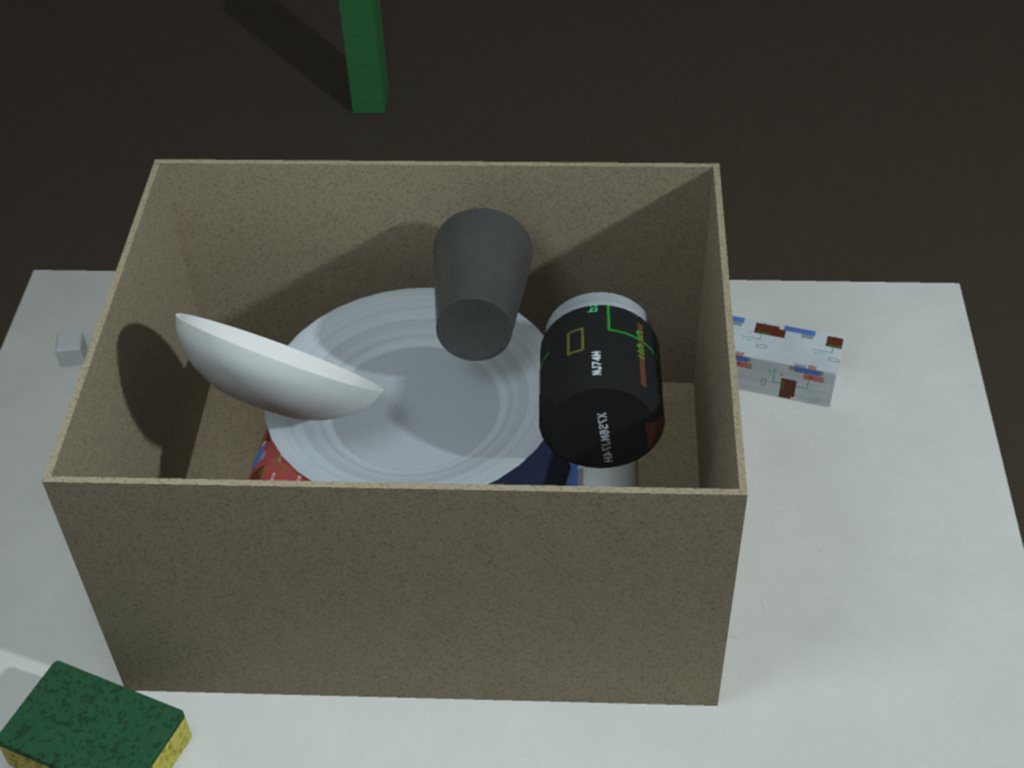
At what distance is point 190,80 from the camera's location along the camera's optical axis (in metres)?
2.845

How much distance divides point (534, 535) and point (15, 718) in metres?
0.369

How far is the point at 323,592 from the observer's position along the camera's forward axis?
35.25 inches

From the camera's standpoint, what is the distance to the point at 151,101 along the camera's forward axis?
2799 mm

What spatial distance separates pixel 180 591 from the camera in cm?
90.2

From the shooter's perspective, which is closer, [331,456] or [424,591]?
[424,591]

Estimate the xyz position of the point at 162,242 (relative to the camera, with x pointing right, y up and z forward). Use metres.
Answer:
(-0.251, 0.102, 1.044)

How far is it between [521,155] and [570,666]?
1812 mm

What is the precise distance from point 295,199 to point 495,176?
0.148 m

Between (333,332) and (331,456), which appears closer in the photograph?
(331,456)

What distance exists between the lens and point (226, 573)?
88.6cm

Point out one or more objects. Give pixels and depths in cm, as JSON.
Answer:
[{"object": "plate", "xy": [419, 401], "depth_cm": 101.0}, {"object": "jar", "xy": [600, 382], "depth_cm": 89.0}]

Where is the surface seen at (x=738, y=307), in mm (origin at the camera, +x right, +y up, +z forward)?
(192, 65, 1235)

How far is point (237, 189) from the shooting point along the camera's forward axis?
1049 millimetres

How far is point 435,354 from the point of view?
41.01 inches

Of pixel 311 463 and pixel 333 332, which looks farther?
pixel 333 332

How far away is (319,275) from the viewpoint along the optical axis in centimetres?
110.5

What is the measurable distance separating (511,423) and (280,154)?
70.73 inches
